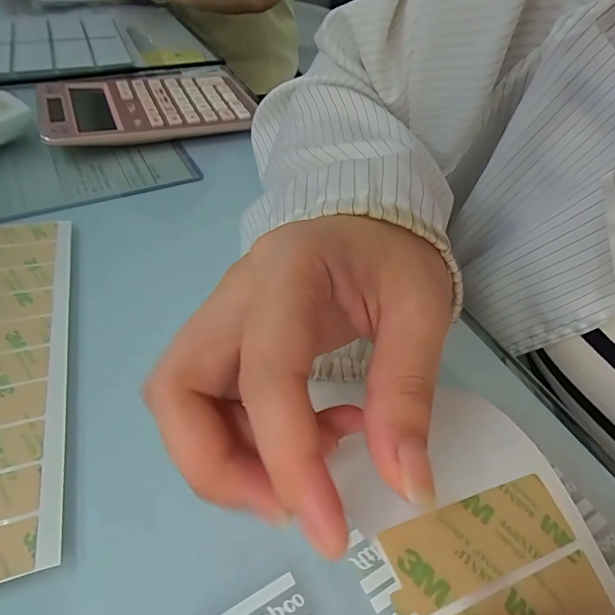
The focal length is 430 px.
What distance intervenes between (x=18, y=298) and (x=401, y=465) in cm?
23.0

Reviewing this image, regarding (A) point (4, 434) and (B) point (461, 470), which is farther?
(A) point (4, 434)

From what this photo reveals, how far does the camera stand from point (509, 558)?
4.28 inches

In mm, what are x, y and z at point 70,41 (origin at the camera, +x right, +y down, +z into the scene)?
(-275, -307, 497)

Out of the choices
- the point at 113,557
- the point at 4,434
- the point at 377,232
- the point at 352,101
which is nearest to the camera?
the point at 377,232

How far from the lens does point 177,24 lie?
675mm

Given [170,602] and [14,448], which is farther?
[14,448]

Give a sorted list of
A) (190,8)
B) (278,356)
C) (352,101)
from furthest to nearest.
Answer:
1. (190,8)
2. (352,101)
3. (278,356)

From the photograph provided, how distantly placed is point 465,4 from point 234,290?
0.20 meters

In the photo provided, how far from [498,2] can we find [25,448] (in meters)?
0.30

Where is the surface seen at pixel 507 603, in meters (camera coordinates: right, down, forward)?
(0.047, 0.070, 0.102)

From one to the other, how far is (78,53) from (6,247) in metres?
0.33

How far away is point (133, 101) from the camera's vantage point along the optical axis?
38.7cm

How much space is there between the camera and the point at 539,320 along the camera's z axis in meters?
0.24

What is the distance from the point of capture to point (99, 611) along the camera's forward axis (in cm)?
15.2

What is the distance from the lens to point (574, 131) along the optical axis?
209 mm

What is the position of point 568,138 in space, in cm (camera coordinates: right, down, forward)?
(12.9, -8.4, 21.3)

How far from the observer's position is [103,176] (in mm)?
335

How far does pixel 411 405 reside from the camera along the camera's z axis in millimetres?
116

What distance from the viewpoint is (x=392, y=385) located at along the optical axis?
11.9 centimetres

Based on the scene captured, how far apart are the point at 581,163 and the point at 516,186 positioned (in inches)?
1.49

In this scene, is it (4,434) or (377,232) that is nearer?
(377,232)

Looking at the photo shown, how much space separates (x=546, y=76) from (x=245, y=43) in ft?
2.52
